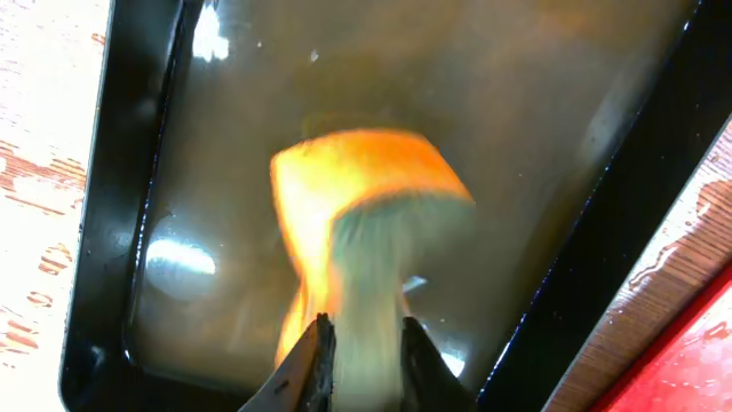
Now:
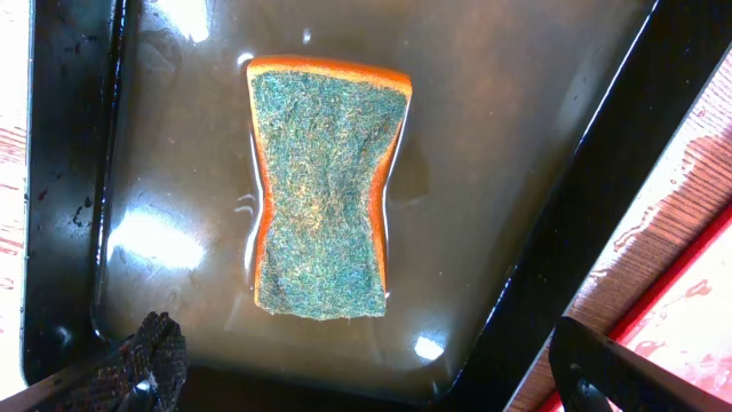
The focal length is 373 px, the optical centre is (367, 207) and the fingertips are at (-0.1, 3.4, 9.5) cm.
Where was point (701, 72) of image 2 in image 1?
[711, 128]
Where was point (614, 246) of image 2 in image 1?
[629, 285]
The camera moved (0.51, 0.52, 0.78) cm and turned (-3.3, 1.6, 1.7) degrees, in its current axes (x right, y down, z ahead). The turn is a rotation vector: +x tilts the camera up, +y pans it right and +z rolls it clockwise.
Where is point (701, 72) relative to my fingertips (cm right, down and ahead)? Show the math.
Match in image 1: (711, 128)
Lens distortion: small
Corrected for the turn = (711, 128) rotated by (3.3, -1.6, -1.7) degrees = (694, 98)
Parallax in y = 98 - 72 = 26 px
Pixels from centre = 98 - 207 = -109 px
Depth = (focal length * move down - pixels from centre * move ahead) / parallax = (373 * 0.52 - (-109) * 0.78) / 26 = (193.96 - (-85.02)) / 26 = 278.98 / 26 = 10.7 cm
Right of the camera = (x - centre x) * depth / focal length = (701 - 367) * 10.7 / 373 = 9.6 cm
Down from the camera = (y - centre y) * depth / focal length = (72 - 207) * 10.7 / 373 = -3.9 cm
Offset = (right, down, depth) - fingertips = (9.6, -3.9, 10.7) - (-0.1, 3.4, 9.5) = (9.7, -7.3, 1.2) cm
Would the fingertips close on that exact spot? no
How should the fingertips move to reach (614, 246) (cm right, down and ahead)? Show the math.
Match in image 1: (629, 285)
Lens distortion: small
Corrected for the turn = (629, 285) rotated by (3.3, -1.6, -1.7) degrees = (613, 254)
Parallax in y = 254 - 246 = 8 px, too small to triangulate
Depth: about 18.4 cm
Right of the camera: about 12.4 cm
Down from the camera: about 2.0 cm
Offset = (right, down, depth) - fingertips = (12.4, 2.0, 18.4) - (-0.1, 3.4, 9.5) = (12.5, -1.4, 8.9) cm
Would the fingertips close on that exact spot? no
